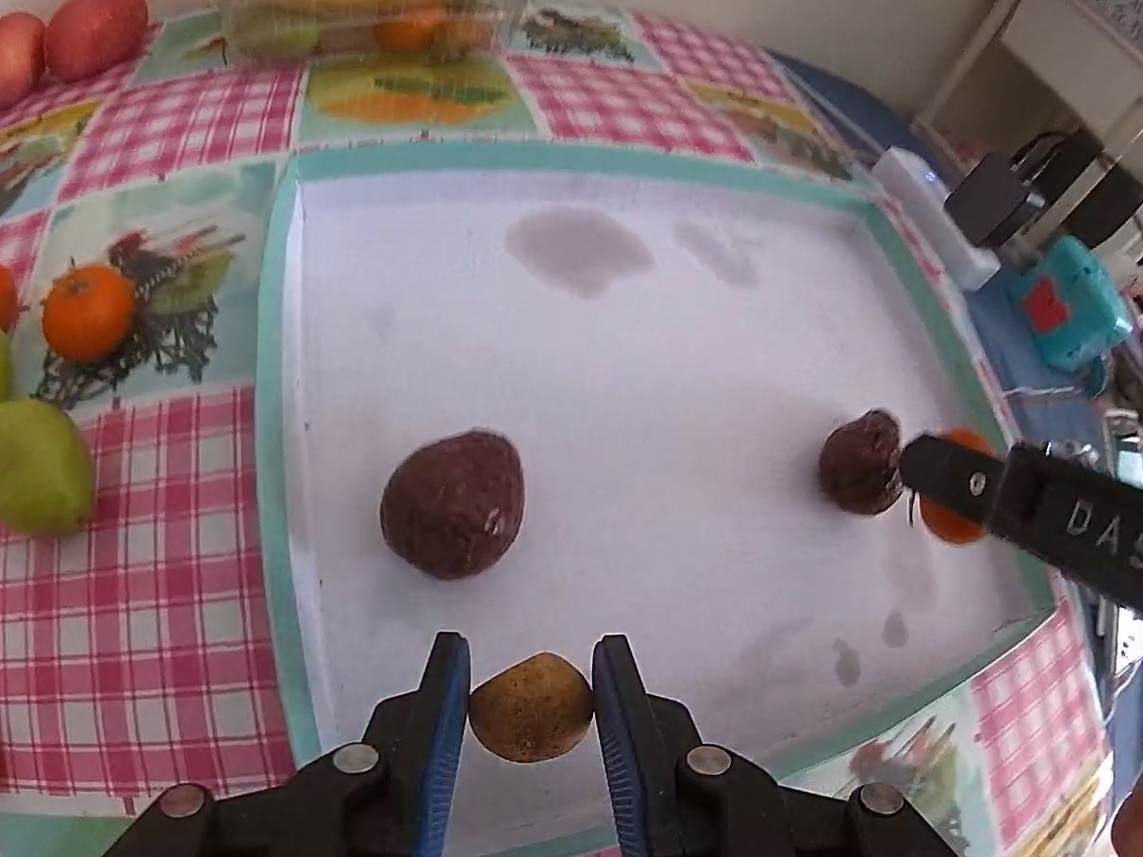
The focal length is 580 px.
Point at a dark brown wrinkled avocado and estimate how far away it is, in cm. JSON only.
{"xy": [454, 502], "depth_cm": 13.8}
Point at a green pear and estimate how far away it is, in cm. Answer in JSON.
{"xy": [29, 460], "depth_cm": 11.8}
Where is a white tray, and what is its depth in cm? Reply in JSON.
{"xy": [668, 409], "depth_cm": 19.6}
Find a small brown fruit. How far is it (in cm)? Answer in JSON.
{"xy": [532, 712], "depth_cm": 11.2}
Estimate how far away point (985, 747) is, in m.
0.175
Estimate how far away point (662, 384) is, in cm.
19.9
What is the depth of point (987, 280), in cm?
29.9
